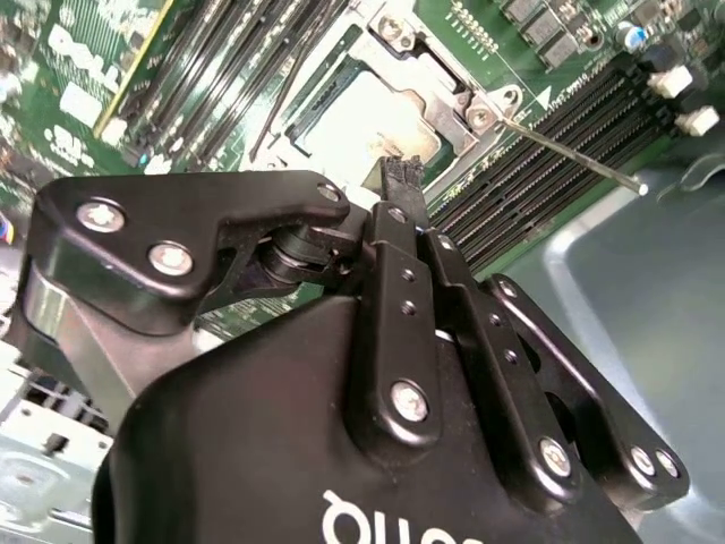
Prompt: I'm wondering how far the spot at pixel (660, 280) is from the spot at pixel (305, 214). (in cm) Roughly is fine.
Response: 13 cm

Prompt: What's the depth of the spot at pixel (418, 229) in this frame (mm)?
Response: 138 mm

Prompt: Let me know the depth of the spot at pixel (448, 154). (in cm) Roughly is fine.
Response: 18 cm

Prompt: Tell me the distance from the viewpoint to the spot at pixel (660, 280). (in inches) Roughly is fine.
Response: 6 in

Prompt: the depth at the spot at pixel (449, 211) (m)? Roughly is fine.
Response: 0.20 m

